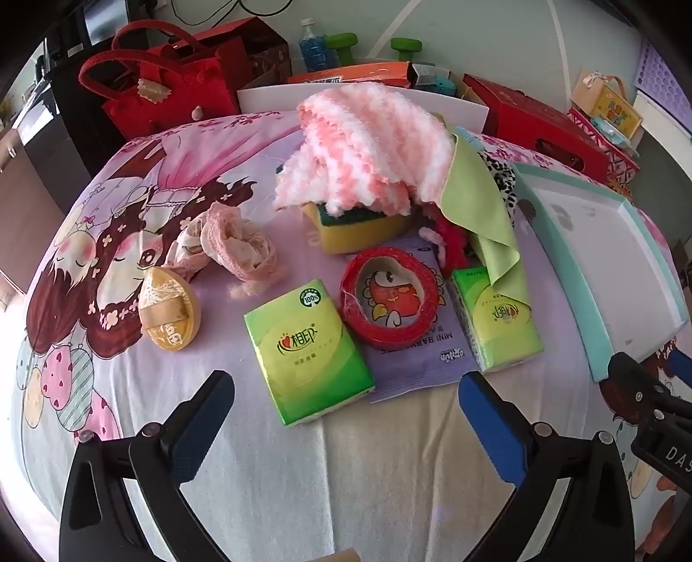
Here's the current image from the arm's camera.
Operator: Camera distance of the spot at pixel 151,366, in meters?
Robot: ~0.135 m
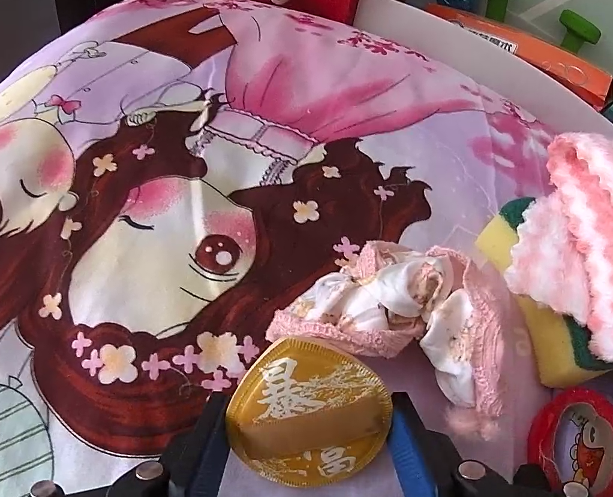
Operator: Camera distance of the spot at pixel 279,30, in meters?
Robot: ~0.279 m
